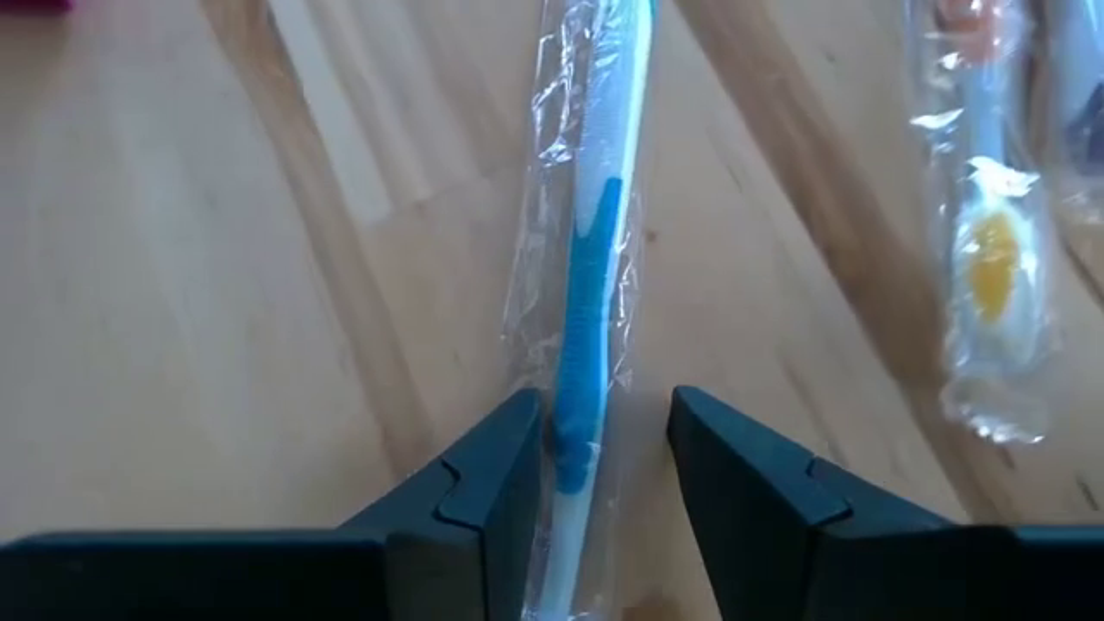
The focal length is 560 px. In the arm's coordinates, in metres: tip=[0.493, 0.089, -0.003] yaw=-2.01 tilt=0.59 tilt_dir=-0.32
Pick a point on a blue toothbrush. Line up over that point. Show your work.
Blue toothbrush: pixel (587, 275)
Where the gripper would land: (617, 404)
Gap right in the picture ~ -0.005 m
Gap up in the picture ~ 0.024 m
Picture right, in the arm's axes = (cos(yaw), sin(yaw)) = (cos(-2.01), sin(-2.01)) = (-0.425, -0.905)
Picture up, in the arm's axes = (-sin(yaw), cos(yaw)) = (0.905, -0.425)
Move = gap right * picture right + gap up * picture up = -0.005 * (-0.425, -0.905) + 0.024 * (0.905, -0.425) = (0.024, -0.006) m
New position = tip + move = (0.493, 0.089) + (0.024, -0.006) = (0.517, 0.083) m
Length of the move = sqrt(0.024**2 + (-0.006)**2) = 0.025 m
Lined up before the move (within 0.02 m)? 0.025 >= 0.02, so no
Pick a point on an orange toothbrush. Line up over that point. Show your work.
Orange toothbrush: pixel (991, 259)
Where the gripper would land: (617, 404)
Gap right in the picture ~ 0.076 m
Gap up in the picture ~ 0.028 m
Picture right, in the arm's axes = (cos(yaw), sin(yaw)) = (cos(-2.01), sin(-2.01)) = (-0.425, -0.905)
Picture up, in the arm's axes = (-sin(yaw), cos(yaw)) = (0.905, -0.425)
Move = gap right * picture right + gap up * picture up = 0.076 * (-0.425, -0.905) + 0.028 * (0.905, -0.425) = (-0.007, -0.081) m
New position = tip + move = (0.493, 0.089) + (-0.007, -0.081) = (0.486, 0.008) m
Length of the move = sqrt((-0.007)**2 + (-0.081)**2) = 0.081 m
Lined up before the move (within 0.02 m)? 0.081 >= 0.02, so no
